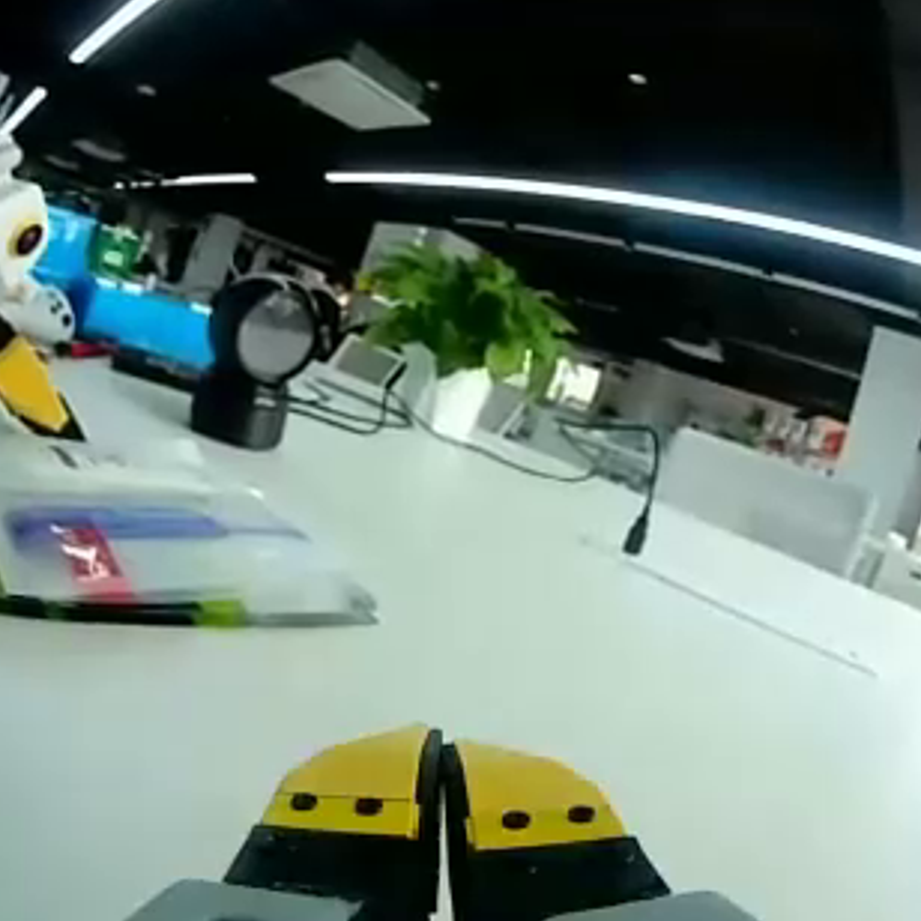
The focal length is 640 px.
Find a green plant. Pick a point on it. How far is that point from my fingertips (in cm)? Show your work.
Where the fingertips would meet: pixel (520, 689), depth: about 12.8 cm
Green plant: pixel (461, 321), depth: about 98.2 cm
Forward = object depth - fingertip depth = 98.2 - 12.8 = 85.4 cm
Right of the fingertips: about -2.0 cm
Down from the fingertips: about -22.6 cm
Total distance = sqrt(forward^2 + right^2 + down^2) = sqrt(85.4^2 + (-2.0)^2 + (-22.6)^2) = 88.4 cm
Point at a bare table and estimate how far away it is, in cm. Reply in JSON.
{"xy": [820, 829], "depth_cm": 17.0}
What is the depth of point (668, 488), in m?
1.210
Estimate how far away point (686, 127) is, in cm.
325.8
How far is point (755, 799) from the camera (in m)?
0.188
